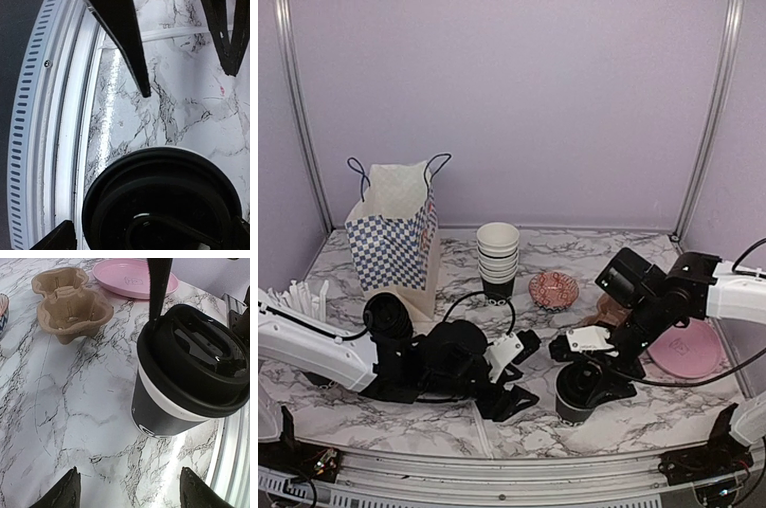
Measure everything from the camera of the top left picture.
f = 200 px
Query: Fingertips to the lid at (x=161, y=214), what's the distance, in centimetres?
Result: Something like 1.6 centimetres.
